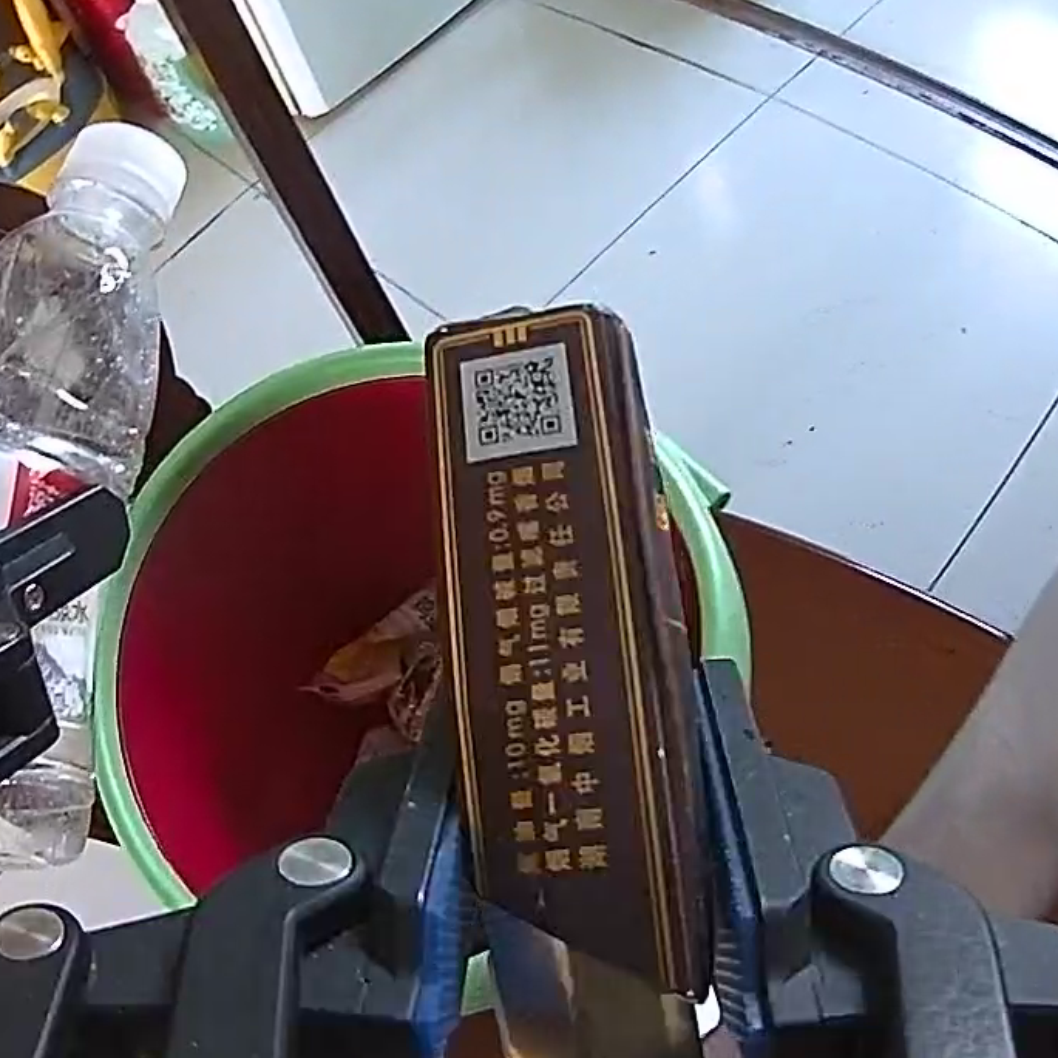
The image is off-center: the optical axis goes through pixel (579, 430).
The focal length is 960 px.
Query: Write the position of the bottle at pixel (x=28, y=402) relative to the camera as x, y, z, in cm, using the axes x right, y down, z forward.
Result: [-11.1, -0.8, 16.7]
